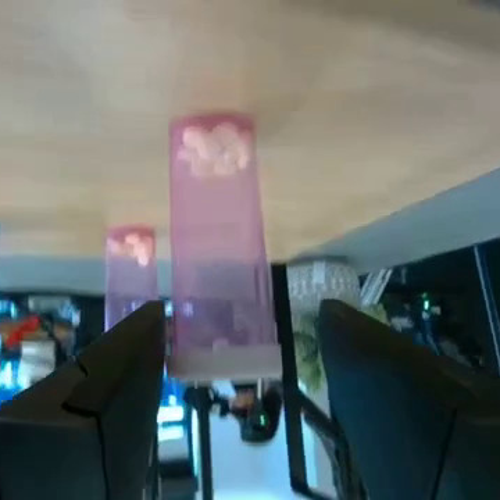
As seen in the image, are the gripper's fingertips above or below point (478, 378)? above
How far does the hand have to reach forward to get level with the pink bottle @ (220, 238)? 0.7 centimetres
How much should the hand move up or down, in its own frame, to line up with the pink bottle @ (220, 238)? 2.0 centimetres up
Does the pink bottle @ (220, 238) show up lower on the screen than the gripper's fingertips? no
